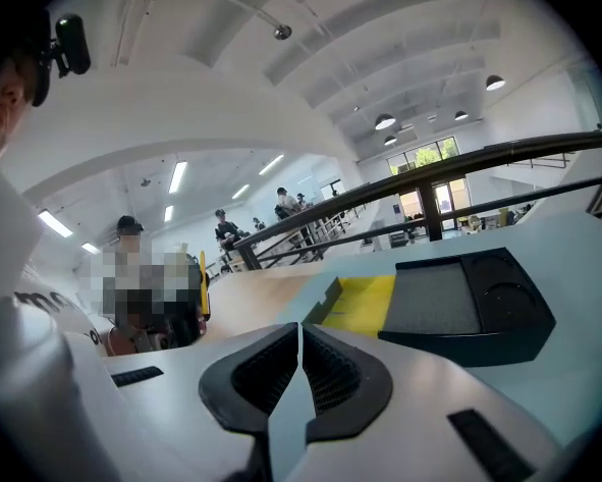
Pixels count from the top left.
Q: Give the 3D distance separating point 419,128 and point 350,118. Answer in meters. Round it. Just the number.
A: 2.7
Q: Of point 350,118 and point 304,116, which one is farther from the camera?
A: point 350,118
Q: Estimate the camera's range to point 360,120. Answer in meters. Round it. Just the number.
A: 4.6
Q: For the log: distance between point 360,120 and point 386,208 in meters? Round it. Just the number.
A: 4.0
Q: Could you estimate how far point 386,208 is from the camera in meters? Round it. Just the number.
A: 6.7
